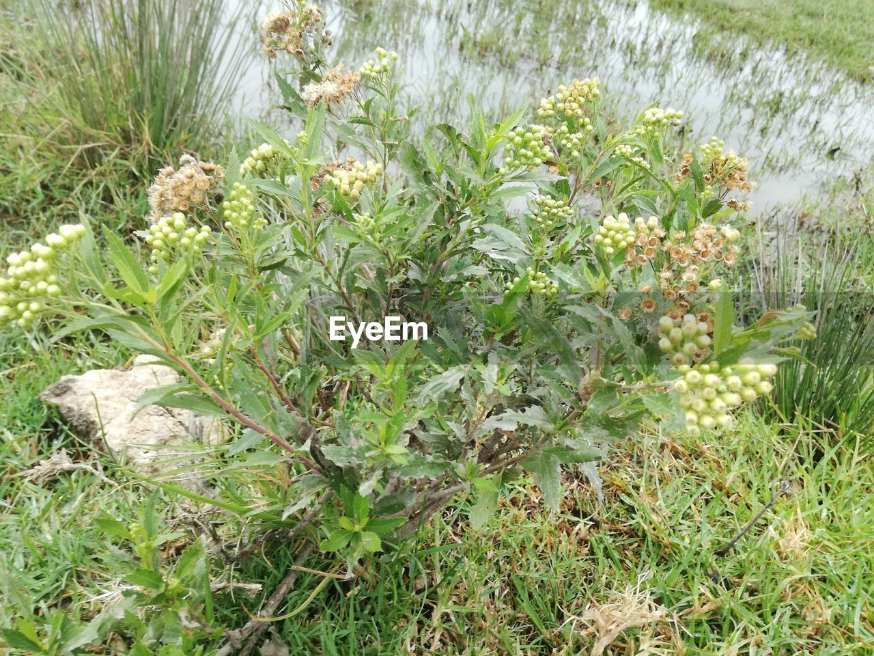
(1) Checking: how far is the green leaf seen at column 125, row 263 from my camera right now (metres)?
Solution: 0.589 m
(2) How far away from the viewer does the thin twig seen at column 758, row 517 sit (metres)?
Solution: 0.917 m
(3) Give me the depth of the surface at column 626, row 540. (in metres)
Solution: 0.964 m
(4) Which has more distance from the camera: the surface at column 819, row 468 or the surface at column 68, row 545?
Solution: The surface at column 819, row 468
(5) How much is the distance from the thin twig seen at column 758, row 517 to the green leaf seen at column 125, row 263 (metres)?
Solution: 0.757 m
(6) Please compute the straight-line distance between the surface at column 626, row 540 and the surface at column 91, row 359. (in metres)
Solution: 0.843 m
(7) The surface at column 68, row 545 and the surface at column 819, row 468: distance (metres)?
Solution: 0.989 m
